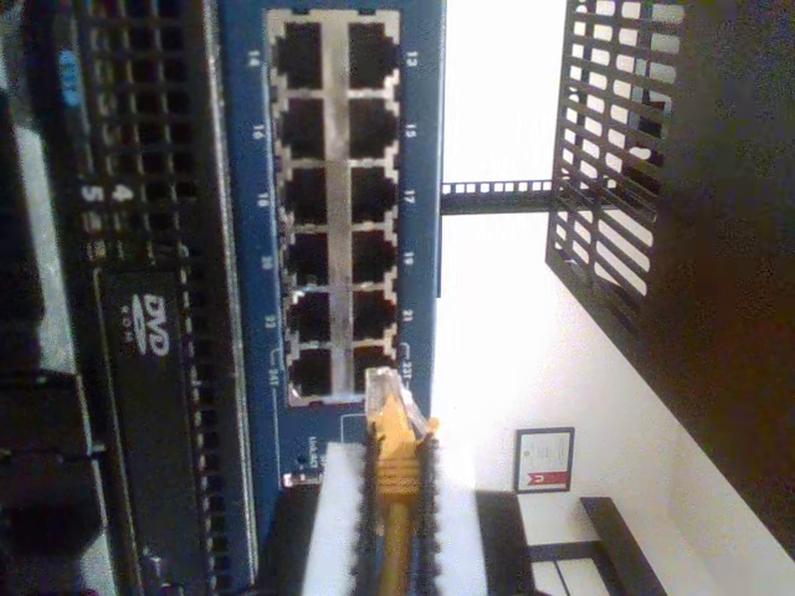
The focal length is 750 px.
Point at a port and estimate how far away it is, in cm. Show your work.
Location: (374, 193)
Endpoints: (373, 168), (373, 221)
Apparent size = 221 − 168 = 53 px
Actual size ≈ 1.2 cm
Distance = focal length × actual size ÷ apparent size = 750 × 1.2 ÷ 53 = 17.0 cm
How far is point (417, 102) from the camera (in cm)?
15.7
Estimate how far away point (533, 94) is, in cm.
113.6
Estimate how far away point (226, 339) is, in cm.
16.0
